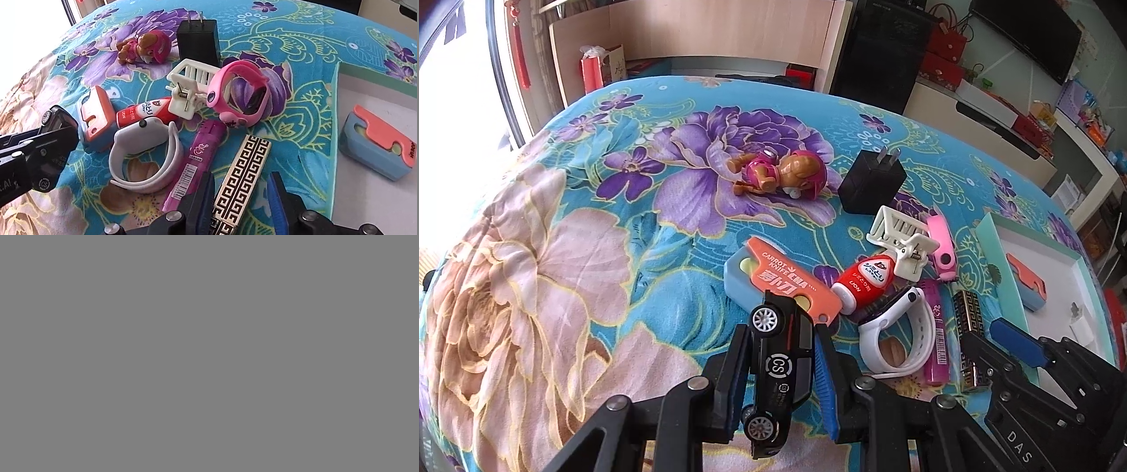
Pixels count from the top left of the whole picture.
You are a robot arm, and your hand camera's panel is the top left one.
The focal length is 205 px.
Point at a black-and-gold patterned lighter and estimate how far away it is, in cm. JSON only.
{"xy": [239, 190], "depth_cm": 13.1}
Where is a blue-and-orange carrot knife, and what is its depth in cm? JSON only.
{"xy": [377, 146], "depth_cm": 13.0}
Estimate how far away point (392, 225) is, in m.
0.108
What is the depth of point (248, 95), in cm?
19.3
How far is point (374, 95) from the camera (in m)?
0.184
